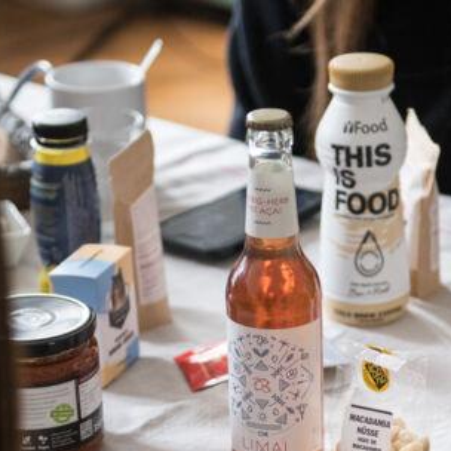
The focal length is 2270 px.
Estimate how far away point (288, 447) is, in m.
1.421
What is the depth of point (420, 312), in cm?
167.5
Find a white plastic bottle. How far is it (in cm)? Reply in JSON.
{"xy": [362, 195], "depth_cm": 160.4}
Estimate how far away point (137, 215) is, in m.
1.635
